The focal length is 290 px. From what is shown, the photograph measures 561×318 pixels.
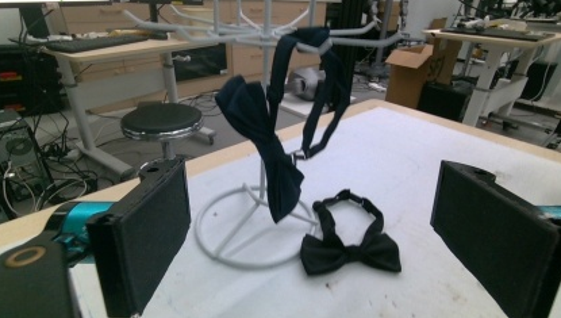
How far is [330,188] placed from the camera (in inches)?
15.93

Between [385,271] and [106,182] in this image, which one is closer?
[385,271]

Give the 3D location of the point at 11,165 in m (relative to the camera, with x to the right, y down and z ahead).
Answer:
(-1.159, 0.029, 1.258)

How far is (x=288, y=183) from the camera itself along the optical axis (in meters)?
0.235

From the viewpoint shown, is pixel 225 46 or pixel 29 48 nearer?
pixel 29 48

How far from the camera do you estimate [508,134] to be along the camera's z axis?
2.076 metres

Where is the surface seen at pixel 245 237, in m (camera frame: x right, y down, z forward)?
(-0.038, 0.085, 0.320)

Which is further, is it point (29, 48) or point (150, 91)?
point (150, 91)

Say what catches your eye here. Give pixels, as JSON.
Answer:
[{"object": "hanging tie", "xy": [265, 140]}]

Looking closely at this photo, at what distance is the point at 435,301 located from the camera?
10.23 inches

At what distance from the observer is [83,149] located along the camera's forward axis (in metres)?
1.636

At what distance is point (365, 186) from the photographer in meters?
0.414

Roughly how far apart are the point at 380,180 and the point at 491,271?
36.8 cm

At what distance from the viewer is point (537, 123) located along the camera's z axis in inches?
81.40

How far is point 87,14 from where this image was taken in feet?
6.341

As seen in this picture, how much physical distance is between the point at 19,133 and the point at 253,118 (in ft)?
4.993

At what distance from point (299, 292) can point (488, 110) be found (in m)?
2.158

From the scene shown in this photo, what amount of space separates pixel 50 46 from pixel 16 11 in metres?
1.536
